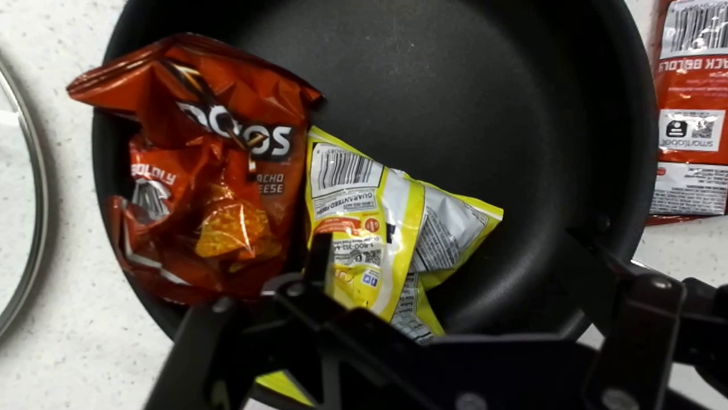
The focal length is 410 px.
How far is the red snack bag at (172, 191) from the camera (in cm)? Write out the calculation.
Actual size ≈ 12.3 cm
Opposite edges: (151, 291), (206, 38)
Size in the image = √((206 − 151)² + (291 − 38)²) = 259 px
Depth = focal length × actual size ÷ size in the image = 410 × 12.3 ÷ 259 = 19.5 cm
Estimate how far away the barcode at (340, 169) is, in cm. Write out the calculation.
Actual size ≈ 3.1 cm
Opposite edges: (319, 169), (371, 169)
Size in the image = 371 − 319 = 52 px
Depth = focal length × actual size ÷ size in the image = 410 × 3.1 ÷ 52 = 24.4 cm
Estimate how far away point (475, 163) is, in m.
0.266
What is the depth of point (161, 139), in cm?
20.2
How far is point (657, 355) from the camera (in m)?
0.078
